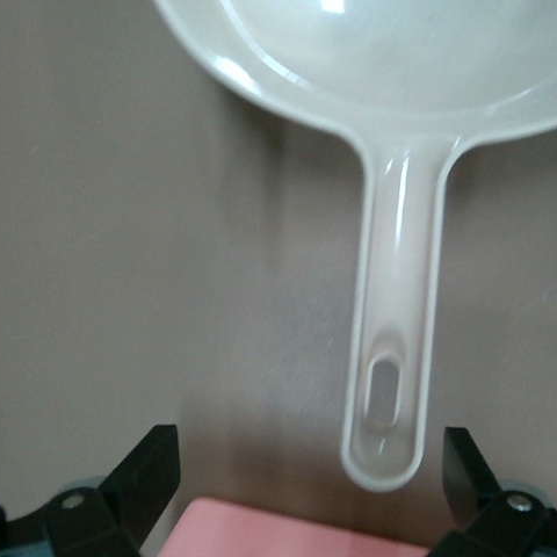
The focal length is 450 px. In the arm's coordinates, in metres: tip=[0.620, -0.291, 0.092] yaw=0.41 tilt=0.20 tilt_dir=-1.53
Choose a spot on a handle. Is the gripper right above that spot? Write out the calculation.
Handle: at (406, 173)
Where the gripper would land: (333, 347)
Gap right in the image: about 0.036 m
Gap up in the image: about 0.098 m
Image right, in the arm's axes = (cos(yaw), sin(yaw)) = (cos(0.41), sin(0.41)) = (0.917, 0.399)
Image up, in the arm's axes = (-sin(yaw), cos(yaw)) = (-0.399, 0.917)
Move = gap right * image right + gap up * image up = 0.036 * (0.917, 0.399) + 0.098 * (-0.399, 0.917) = (-0.006, 0.104) m
Target = tip + move = (0.620, -0.291) + (-0.006, 0.104) = (0.614, -0.187) m
Length of the move = sqrt((-0.006)^2 + 0.104^2) = 0.104 m
Lined up (within 0.02 m)? 0.104 >= 0.02, so no
